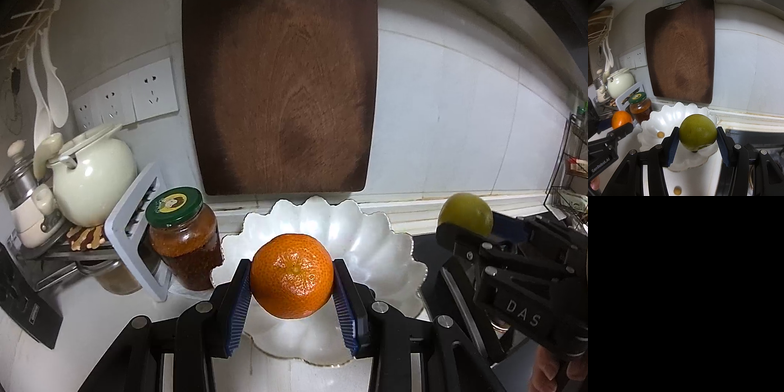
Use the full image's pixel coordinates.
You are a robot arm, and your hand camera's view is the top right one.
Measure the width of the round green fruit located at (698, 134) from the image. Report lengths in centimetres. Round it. 5 centimetres
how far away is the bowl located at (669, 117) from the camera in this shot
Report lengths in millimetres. 381 millimetres
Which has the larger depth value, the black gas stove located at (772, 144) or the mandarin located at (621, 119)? the black gas stove
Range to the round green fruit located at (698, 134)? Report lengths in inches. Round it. 4 inches
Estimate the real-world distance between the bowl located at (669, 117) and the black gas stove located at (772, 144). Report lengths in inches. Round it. 16 inches
